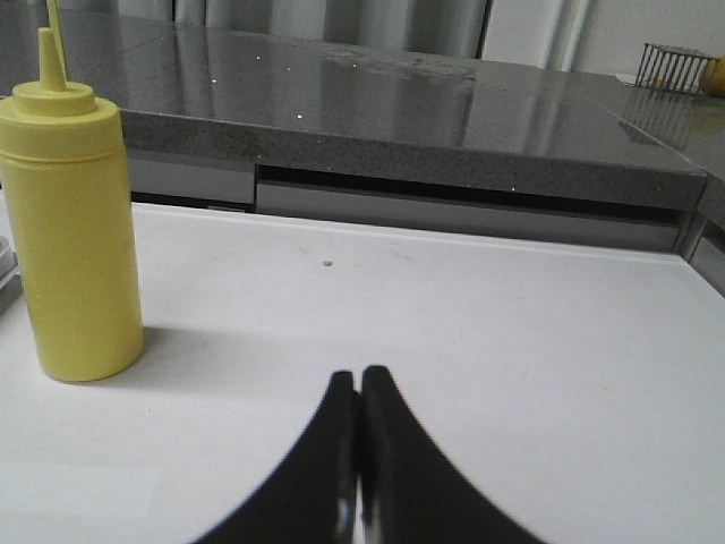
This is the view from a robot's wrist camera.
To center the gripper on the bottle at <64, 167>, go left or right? left
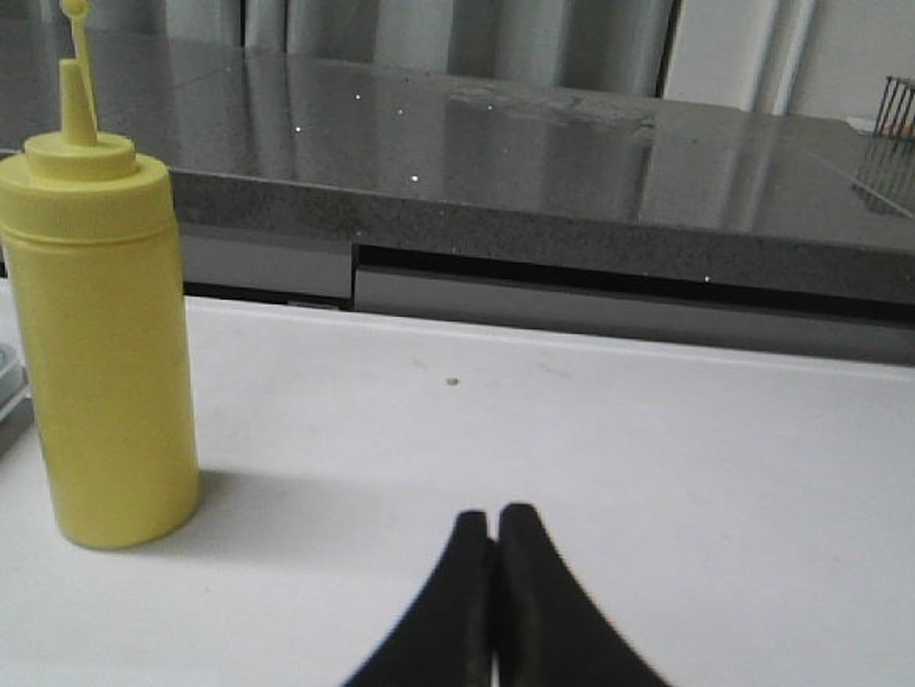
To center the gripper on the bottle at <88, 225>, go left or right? left
